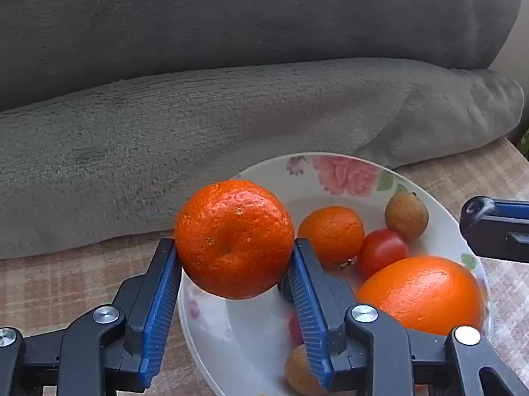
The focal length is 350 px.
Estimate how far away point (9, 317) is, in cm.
14.8
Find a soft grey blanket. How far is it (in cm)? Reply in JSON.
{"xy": [110, 35], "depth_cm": 16.7}
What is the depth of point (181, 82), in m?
0.188
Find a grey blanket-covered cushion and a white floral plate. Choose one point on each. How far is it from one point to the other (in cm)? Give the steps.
Grey blanket-covered cushion: at (97, 163), depth ≈ 16.5 cm
White floral plate: at (240, 343), depth ≈ 14.6 cm
Offset across the image ≈ 10.8 cm
Depth offset = 16.5 − 14.6 = 1.9 cm
Distance = √(offset across the image² + depth offset²) = √(10.8² + 1.9²) = 11.0 cm
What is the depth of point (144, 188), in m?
0.181
